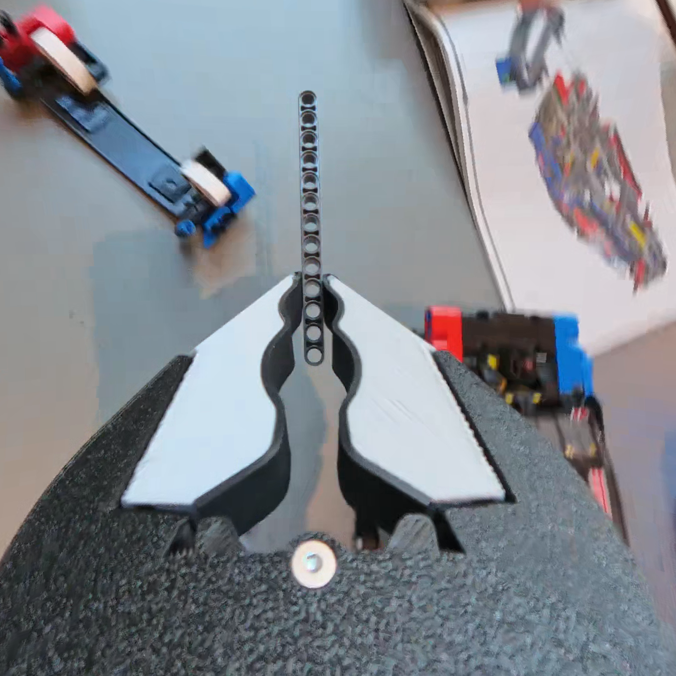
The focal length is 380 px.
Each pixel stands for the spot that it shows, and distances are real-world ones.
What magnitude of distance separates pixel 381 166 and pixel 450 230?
6.0 centimetres

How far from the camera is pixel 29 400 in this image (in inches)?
6.63

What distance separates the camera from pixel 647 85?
29.2 cm

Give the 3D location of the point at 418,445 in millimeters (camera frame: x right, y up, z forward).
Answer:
(15, -20, 75)

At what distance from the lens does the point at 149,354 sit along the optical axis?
0.186 m

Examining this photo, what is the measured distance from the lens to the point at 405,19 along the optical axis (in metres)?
0.244

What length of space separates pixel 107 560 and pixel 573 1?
392 millimetres

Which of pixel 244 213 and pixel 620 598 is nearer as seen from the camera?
pixel 620 598

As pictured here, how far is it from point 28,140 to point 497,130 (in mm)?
267

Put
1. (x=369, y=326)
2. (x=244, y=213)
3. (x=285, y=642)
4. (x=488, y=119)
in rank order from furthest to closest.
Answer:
(x=488, y=119) > (x=244, y=213) > (x=369, y=326) > (x=285, y=642)

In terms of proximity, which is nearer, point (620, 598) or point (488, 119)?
point (620, 598)

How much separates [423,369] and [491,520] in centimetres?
3.6

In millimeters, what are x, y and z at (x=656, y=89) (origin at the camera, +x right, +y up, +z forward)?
(242, 191, 297)

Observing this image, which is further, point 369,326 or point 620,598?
point 369,326

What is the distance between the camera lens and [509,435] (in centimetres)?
7.8

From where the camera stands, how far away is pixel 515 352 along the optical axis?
7.48 inches

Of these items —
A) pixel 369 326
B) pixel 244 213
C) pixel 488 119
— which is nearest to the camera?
pixel 369 326

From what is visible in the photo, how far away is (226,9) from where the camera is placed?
0.206m

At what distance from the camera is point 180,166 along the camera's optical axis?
0.193 m

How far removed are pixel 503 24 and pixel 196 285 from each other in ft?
0.837

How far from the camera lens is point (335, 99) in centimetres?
22.5

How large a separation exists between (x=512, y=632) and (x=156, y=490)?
0.054 metres

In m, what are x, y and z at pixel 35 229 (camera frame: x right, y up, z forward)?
(-0.144, 0.052, 0.171)
